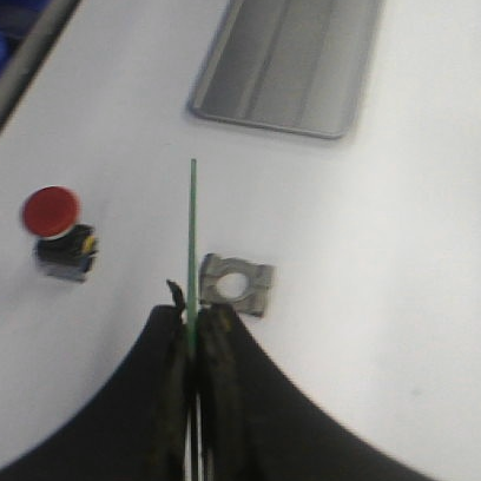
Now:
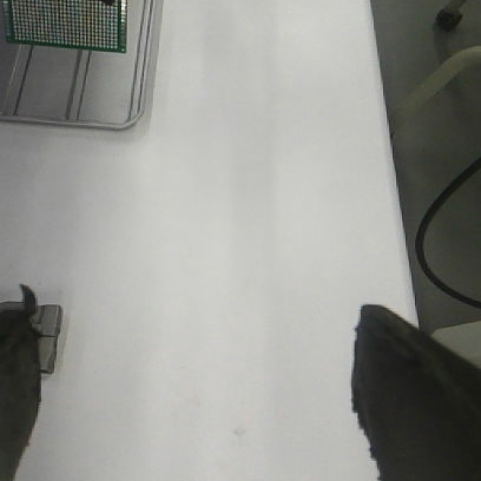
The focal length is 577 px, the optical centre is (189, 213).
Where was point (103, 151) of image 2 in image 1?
[315, 155]
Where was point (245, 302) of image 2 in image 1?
[431, 292]
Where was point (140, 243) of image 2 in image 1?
[342, 231]
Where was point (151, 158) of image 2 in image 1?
[356, 165]
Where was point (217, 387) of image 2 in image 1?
[400, 354]
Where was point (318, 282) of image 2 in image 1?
out of view
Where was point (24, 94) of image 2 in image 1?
[255, 105]
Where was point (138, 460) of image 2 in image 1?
[329, 396]
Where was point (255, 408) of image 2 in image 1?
[433, 377]
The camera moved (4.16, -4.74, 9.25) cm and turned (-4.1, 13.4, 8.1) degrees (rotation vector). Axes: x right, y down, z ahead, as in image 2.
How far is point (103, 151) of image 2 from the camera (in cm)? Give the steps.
Same point in image 1: (315, 155)
Lens distortion: small
With the camera's turn undone = (315, 155) rotated by (4.1, -13.4, -8.1) degrees = (167, 107)
Parallax in x = 167 − 103 = 64 px
Pixels from centre = 167 − 189 = -22 px
Depth = (focal length × move right − pixels from centre × move ahead) / parallax = (577 × 4.16 − (-22) × 9.25) / 64 = (2400.32 − (-203.5)) / 64 = 2603.82 / 64 = 40.7 cm
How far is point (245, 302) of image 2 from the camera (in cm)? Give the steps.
Same point in image 1: (431, 292)
Lens distortion: small
With the camera's turn undone = (431, 292) rotated by (4.1, -13.4, -8.1) degrees = (289, 223)
Parallax in y = 223 − 302 = -79 px
Pixels from centre = 223 − 213 = 10 px
Depth = (focal length × move down − pixels from centre × move ahead) / parallax = (577 × (-4.74) − 10 × 9.25) / (-79) = (-2734.98 − 92.5) / (-79) = -2827.48 / (-79) = 35.8 cm
